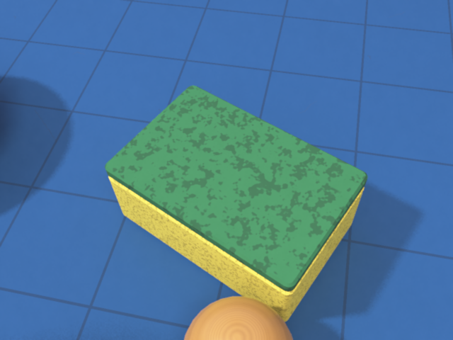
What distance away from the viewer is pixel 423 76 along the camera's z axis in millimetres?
276

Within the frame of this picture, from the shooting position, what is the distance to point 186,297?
0.20 m

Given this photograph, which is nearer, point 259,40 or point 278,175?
point 278,175

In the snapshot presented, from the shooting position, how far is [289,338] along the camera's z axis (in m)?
0.16

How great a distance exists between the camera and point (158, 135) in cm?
20.6

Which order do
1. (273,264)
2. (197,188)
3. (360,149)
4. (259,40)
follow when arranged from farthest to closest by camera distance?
(259,40) > (360,149) > (197,188) > (273,264)

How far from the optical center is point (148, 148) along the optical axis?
0.20 m

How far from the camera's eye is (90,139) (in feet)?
0.84

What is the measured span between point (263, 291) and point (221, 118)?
0.248 ft

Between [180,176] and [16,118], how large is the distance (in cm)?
12.6

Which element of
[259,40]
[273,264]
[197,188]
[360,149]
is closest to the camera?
[273,264]

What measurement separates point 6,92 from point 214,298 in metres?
0.17

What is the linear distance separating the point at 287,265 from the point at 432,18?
0.715 ft

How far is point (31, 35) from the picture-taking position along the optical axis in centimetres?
31.0

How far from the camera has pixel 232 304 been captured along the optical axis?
0.17m

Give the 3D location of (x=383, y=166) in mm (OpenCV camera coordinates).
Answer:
(78, -2, 240)

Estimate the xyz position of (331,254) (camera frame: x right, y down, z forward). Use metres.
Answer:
(0.046, 0.037, 0.213)

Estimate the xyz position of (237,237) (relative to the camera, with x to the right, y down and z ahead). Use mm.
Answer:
(4, 25, 176)

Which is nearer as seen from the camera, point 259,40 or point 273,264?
point 273,264

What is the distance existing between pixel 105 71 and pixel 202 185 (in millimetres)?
132

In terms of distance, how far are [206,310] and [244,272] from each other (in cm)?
2.2

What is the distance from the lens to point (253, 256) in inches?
6.76
